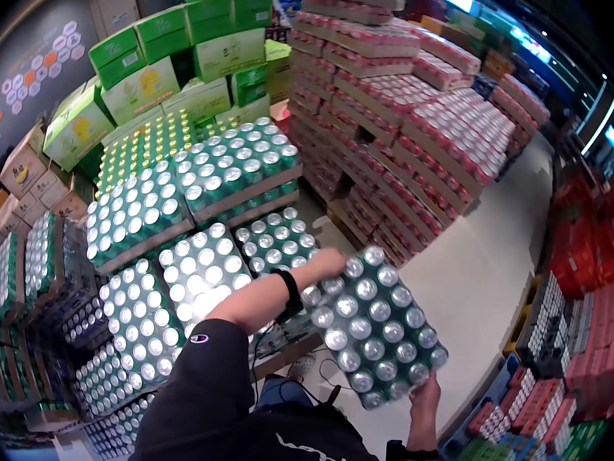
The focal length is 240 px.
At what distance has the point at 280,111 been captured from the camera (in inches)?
57.61

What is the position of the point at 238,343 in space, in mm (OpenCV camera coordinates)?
(-98, 161, 302)

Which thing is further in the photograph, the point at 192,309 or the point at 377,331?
the point at 192,309

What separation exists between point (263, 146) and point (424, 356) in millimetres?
797

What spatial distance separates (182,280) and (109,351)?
63.7 cm

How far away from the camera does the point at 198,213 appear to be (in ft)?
2.23

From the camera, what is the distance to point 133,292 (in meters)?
0.59

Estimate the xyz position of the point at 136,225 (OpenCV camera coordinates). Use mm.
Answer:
(-517, -21, 586)

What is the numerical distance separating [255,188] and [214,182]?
0.15 m

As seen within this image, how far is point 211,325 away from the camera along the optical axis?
29.4cm

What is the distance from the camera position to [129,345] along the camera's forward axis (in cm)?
51.7

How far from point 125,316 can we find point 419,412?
0.87 m

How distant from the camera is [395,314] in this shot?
547 millimetres

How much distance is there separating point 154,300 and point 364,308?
24.31 inches

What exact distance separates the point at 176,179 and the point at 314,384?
1.27 m

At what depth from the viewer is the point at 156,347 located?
0.52 meters

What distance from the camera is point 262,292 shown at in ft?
1.24

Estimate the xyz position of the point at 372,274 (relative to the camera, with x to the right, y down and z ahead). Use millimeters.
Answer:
(172, 113, 593)

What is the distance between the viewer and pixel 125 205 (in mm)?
613

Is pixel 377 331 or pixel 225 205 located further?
pixel 225 205

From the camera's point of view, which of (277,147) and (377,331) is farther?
(277,147)
